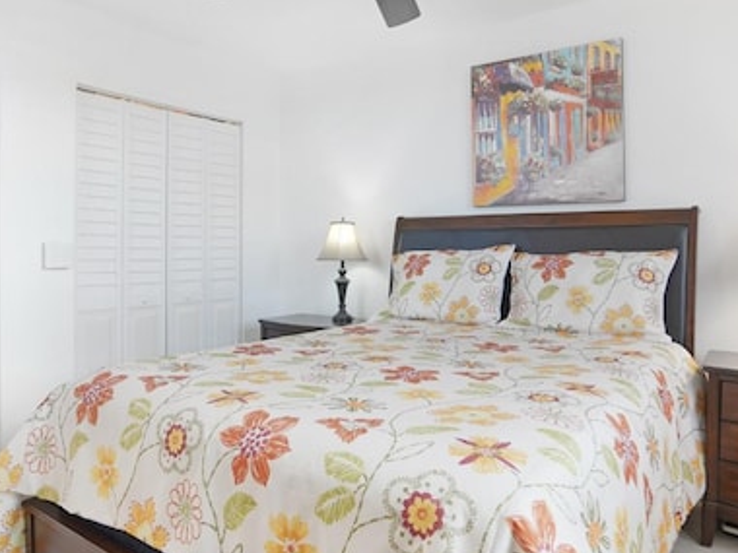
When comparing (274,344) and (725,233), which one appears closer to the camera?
(274,344)

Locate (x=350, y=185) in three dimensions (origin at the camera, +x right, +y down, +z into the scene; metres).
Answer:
(-0.13, -0.62, 4.10)

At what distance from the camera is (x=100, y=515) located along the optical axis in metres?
1.58

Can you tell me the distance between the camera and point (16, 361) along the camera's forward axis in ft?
9.62

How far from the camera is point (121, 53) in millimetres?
3331

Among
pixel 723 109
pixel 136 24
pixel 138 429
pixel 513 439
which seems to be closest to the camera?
pixel 513 439

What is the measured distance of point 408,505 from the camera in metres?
1.08

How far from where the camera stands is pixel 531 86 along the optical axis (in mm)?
3310

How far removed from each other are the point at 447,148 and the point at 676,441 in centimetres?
213

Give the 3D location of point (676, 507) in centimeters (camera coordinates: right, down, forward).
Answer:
(96, 72, 199)

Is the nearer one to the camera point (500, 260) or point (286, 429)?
point (286, 429)

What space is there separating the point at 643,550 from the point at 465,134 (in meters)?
2.55

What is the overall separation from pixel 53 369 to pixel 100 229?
0.78 metres

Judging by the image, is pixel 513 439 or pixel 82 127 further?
pixel 82 127

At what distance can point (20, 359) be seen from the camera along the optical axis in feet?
9.67

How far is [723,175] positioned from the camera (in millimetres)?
2860

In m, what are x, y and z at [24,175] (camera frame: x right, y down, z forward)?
(-1.72, -0.50, 2.93)

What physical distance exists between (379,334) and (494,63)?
1.77m

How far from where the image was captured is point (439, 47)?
144 inches

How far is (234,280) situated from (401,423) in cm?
301

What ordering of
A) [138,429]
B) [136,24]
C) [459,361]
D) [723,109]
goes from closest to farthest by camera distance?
[138,429] < [459,361] < [723,109] < [136,24]

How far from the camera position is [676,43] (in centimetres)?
294

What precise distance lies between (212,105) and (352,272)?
144cm
